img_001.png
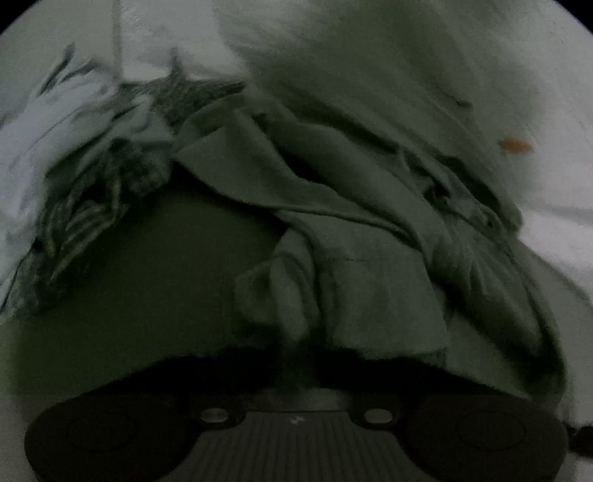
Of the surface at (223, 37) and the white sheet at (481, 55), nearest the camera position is the white sheet at (481, 55).
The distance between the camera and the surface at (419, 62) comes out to 12 inches.
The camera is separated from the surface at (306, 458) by 2 inches.
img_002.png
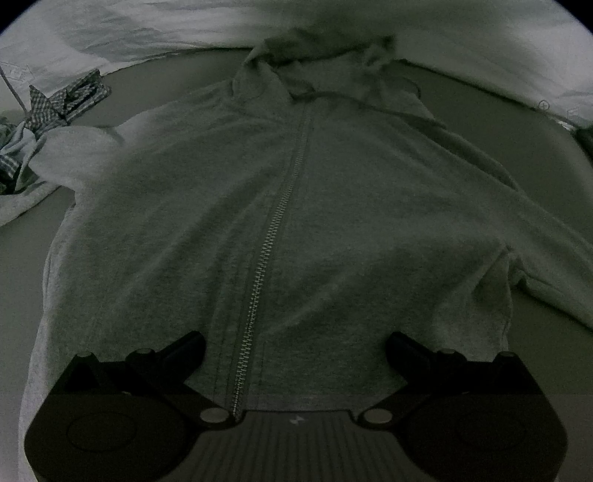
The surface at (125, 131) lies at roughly 10 inches from the camera.
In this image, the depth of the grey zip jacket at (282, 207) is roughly 7 inches.
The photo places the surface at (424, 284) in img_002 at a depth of 6 inches.
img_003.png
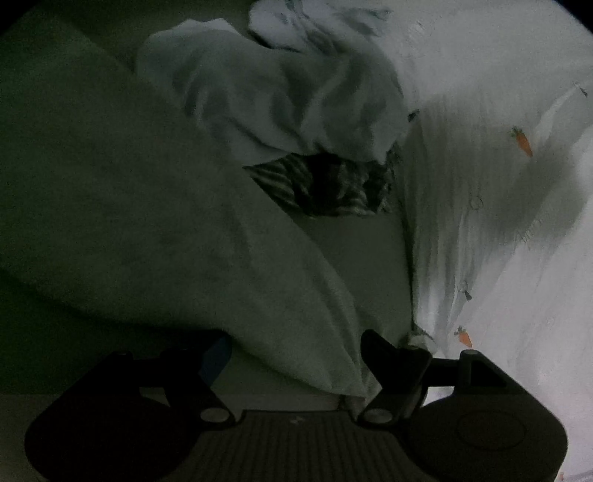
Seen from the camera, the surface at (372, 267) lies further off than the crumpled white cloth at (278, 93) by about 6 inches.
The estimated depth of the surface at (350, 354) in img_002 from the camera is 5 inches.
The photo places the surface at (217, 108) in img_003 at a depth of 5 inches.
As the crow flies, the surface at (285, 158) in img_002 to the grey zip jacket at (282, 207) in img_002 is 2 inches.
